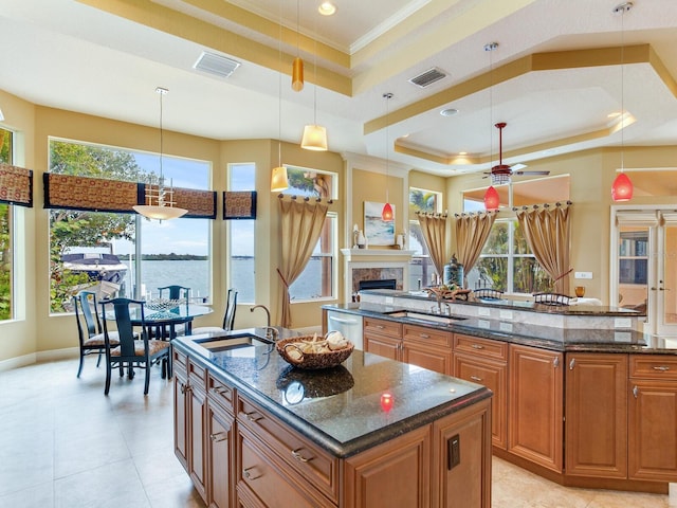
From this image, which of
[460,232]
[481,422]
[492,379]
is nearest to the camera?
[481,422]

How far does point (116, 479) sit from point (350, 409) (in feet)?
7.09

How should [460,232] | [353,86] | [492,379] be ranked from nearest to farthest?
[492,379]
[353,86]
[460,232]

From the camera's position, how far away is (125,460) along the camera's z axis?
271cm

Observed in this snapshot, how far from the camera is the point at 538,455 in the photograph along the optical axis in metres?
2.53

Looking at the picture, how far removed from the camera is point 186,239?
619 centimetres

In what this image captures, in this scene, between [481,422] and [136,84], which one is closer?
[481,422]

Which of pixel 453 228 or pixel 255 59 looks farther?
pixel 453 228

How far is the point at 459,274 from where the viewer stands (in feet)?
20.2

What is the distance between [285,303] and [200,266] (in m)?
1.61

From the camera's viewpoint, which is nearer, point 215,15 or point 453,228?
point 215,15

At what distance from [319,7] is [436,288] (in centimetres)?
295

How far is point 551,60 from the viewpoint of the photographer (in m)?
3.51

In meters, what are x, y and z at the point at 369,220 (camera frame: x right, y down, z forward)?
(0.64, -0.69, 7.43)

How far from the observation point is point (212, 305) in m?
6.41

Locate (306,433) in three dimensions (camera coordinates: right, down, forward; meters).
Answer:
(-0.11, 0.61, 1.22)

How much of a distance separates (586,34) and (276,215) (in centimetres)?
473

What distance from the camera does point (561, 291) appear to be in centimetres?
677

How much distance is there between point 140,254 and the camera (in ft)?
19.0

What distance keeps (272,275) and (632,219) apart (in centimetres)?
633

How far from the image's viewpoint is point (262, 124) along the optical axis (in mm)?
5551

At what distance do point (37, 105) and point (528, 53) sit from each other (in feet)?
20.1

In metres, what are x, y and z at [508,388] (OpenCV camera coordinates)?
(1.26, 1.00, 2.67)
